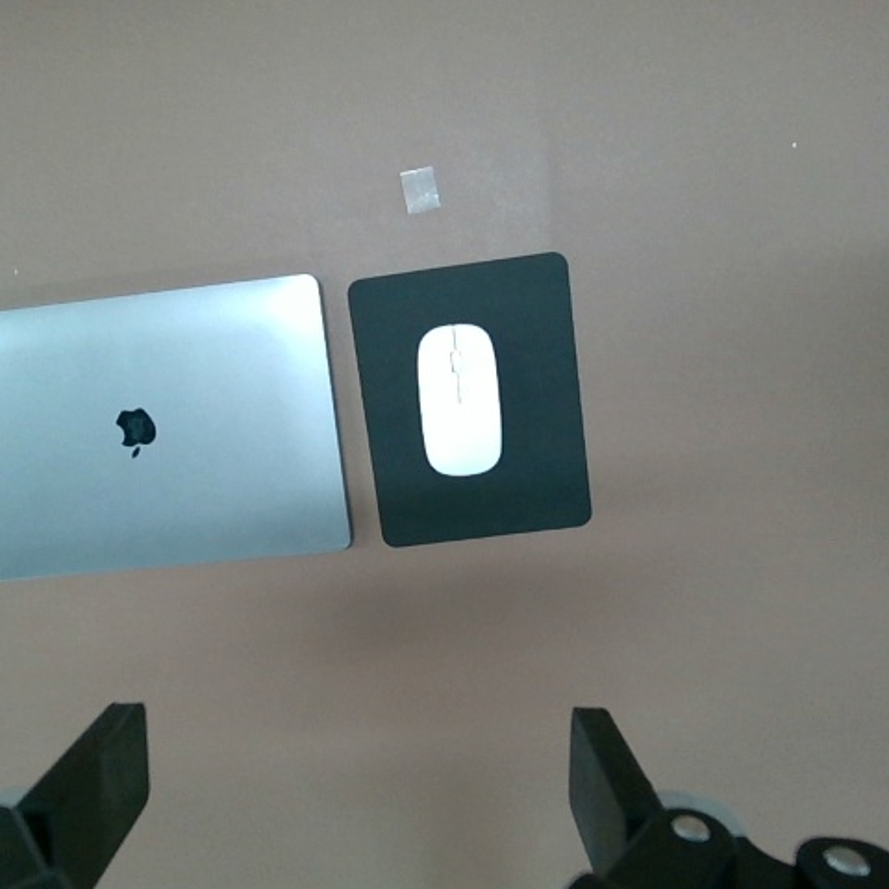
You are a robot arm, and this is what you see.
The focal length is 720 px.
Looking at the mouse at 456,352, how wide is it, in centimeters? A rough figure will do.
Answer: About 6 centimeters.
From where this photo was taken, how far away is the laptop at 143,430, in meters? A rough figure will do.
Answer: I'd estimate 0.55 meters.
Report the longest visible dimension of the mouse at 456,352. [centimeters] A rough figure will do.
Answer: About 12 centimeters, I think.
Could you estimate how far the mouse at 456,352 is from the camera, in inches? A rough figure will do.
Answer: 21 inches, roughly.
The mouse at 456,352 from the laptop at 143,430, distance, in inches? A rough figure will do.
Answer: roughly 10 inches
